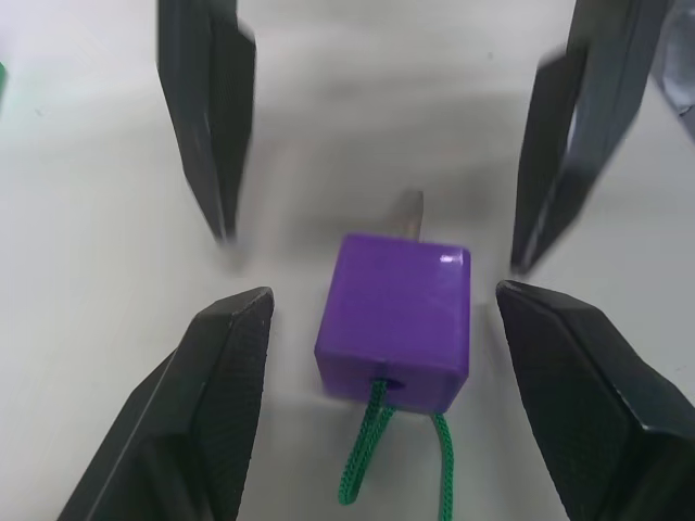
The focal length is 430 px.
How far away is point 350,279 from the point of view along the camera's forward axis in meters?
0.088

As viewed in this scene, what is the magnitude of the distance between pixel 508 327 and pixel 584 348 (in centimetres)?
2.9

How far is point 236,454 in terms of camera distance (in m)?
0.069

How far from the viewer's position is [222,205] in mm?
104

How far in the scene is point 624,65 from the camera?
7.9 centimetres

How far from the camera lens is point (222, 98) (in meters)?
0.098

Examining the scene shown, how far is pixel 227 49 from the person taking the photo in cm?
9.7

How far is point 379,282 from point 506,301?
0.030 meters

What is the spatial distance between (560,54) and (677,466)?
0.246 ft

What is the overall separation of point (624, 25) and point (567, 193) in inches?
1.25

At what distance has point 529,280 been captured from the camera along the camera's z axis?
4.50 inches

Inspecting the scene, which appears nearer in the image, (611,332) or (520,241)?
(611,332)

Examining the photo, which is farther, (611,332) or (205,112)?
(205,112)

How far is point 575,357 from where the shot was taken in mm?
66

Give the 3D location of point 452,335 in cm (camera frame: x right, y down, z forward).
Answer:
(1.9, 1.4, 7.9)

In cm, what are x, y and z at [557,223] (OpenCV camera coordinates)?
(4.7, -0.8, 9.5)

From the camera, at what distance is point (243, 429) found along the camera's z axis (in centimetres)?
7.4

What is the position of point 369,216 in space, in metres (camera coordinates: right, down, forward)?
(0.007, -0.013, 0.135)

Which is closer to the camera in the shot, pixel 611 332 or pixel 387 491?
pixel 611 332

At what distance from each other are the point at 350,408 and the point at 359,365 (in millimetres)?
26

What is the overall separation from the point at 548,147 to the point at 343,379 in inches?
2.59
